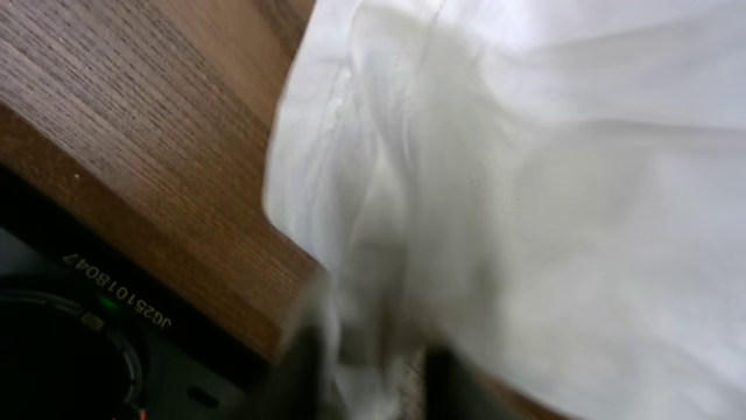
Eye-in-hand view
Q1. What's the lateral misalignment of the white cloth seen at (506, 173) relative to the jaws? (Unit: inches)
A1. Roughly 2 inches to the right for the white cloth seen at (506, 173).

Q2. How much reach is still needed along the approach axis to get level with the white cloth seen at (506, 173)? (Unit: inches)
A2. 3 inches or so.

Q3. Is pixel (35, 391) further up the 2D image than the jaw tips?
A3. No.

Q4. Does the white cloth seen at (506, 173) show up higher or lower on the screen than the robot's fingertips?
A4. In the picture, the white cloth seen at (506, 173) appears higher than the robot's fingertips.

